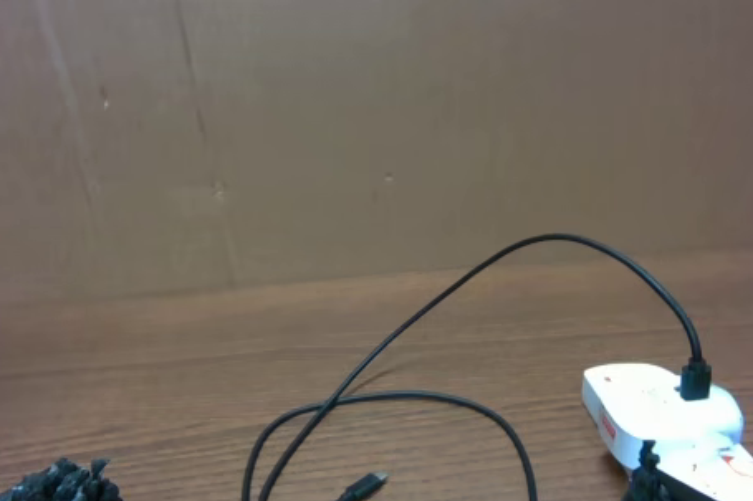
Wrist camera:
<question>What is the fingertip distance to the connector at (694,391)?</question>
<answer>268 millimetres</answer>
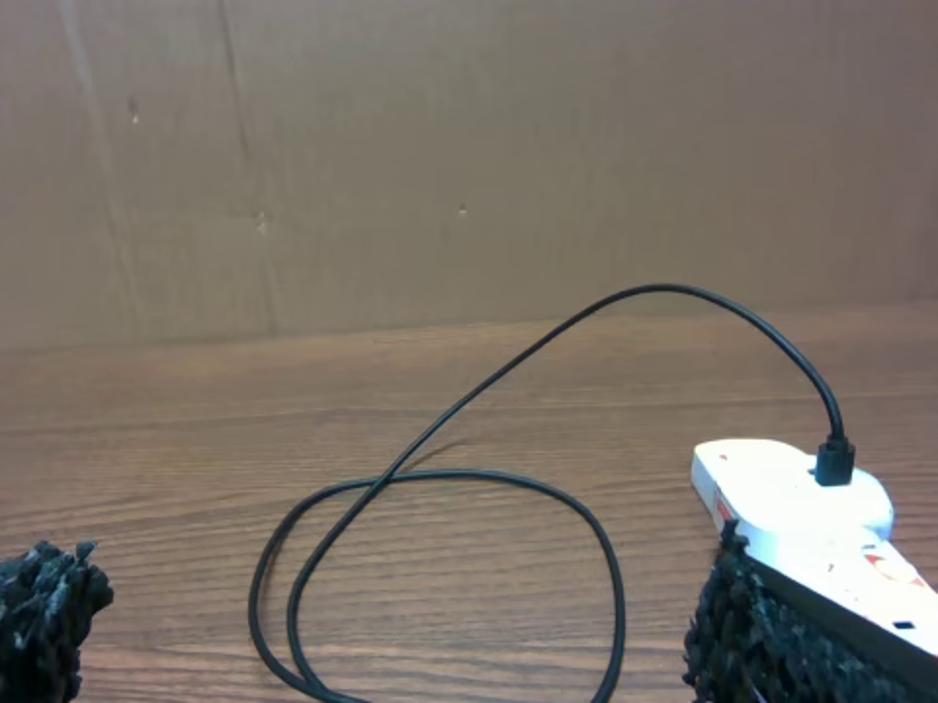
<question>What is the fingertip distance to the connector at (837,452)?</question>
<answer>273 millimetres</answer>
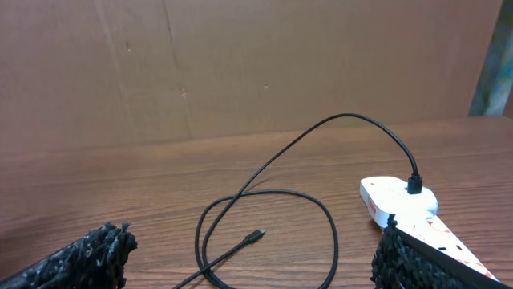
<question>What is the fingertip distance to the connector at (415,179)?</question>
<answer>266 millimetres</answer>
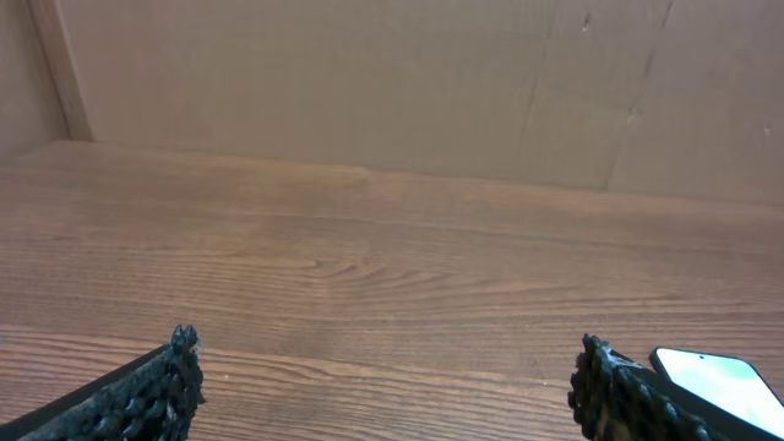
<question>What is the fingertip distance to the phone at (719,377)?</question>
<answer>336 millimetres</answer>
